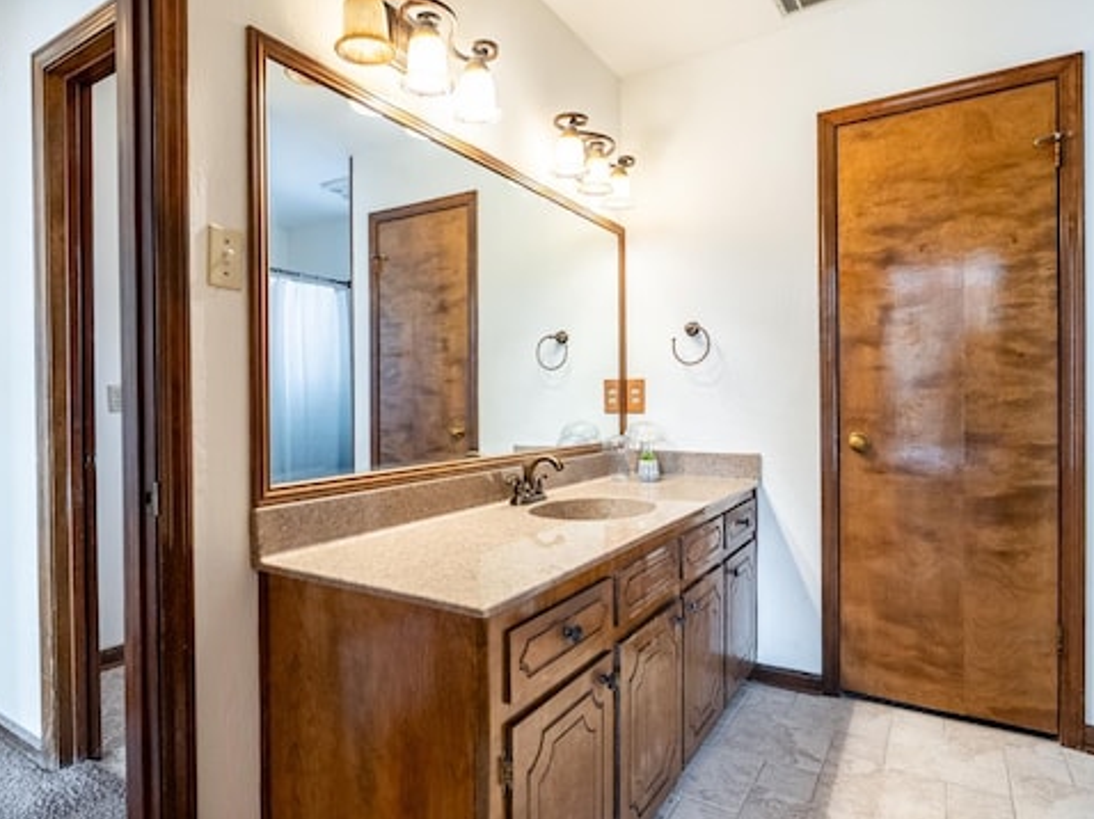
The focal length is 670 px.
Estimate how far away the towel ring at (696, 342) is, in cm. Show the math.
Edges: (692, 320), (692, 367)
Actual size ≈ 18.8 cm
Size in pixels = 367 - 320 = 47 px
Distance from the camera = focal length × actual size / size in pixels = 670 × 18.8 / 47 = 268.0 cm
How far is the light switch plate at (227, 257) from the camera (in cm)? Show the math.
Edges: (225, 227), (225, 290)
Actual size ≈ 12.1 cm
Size in pixels = 290 - 227 = 63 px
Distance from the camera = focal length × actual size / size in pixels = 670 × 12.1 / 63 = 128.7 cm
